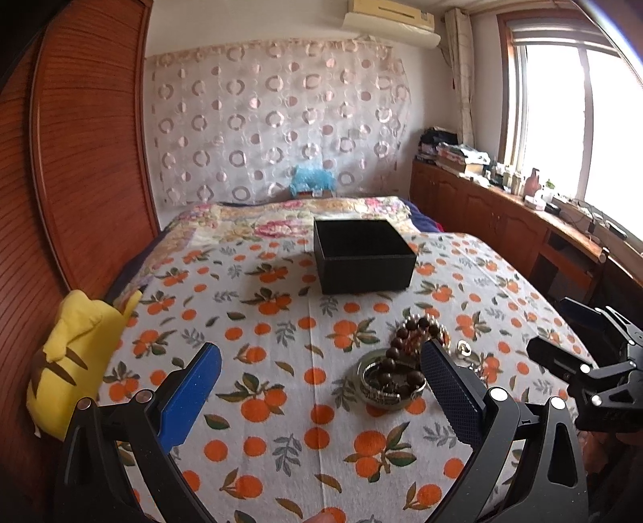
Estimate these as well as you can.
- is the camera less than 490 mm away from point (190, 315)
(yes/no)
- Yes.
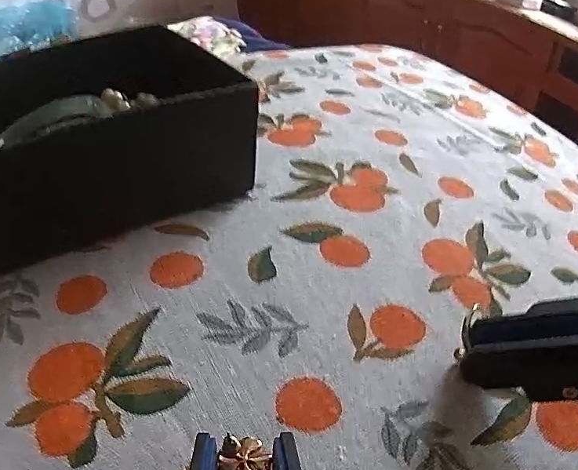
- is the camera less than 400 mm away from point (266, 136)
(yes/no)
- Yes.
